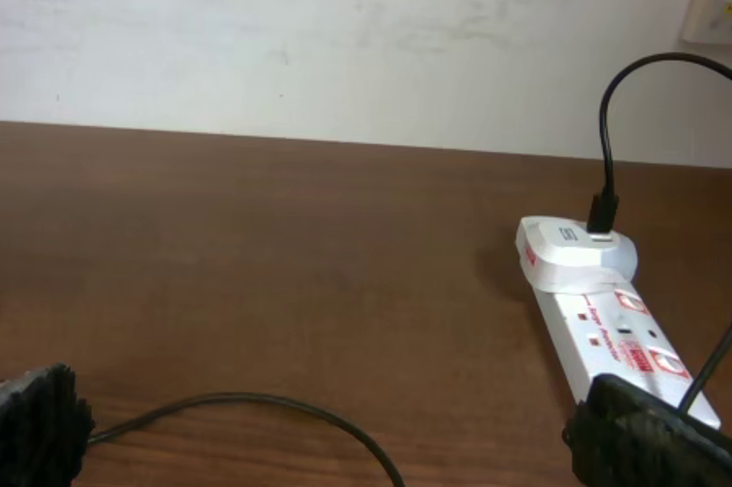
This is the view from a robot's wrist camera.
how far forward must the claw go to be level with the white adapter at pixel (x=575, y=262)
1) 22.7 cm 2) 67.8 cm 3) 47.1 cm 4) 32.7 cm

1

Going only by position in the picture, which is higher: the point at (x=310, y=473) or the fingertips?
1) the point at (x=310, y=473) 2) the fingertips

2

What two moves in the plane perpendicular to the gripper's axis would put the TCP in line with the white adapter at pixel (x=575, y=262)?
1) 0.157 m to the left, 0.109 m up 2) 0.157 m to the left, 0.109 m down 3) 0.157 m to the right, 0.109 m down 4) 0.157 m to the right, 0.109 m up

3

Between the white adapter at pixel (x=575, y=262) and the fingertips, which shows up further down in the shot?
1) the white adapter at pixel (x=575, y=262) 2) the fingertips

2

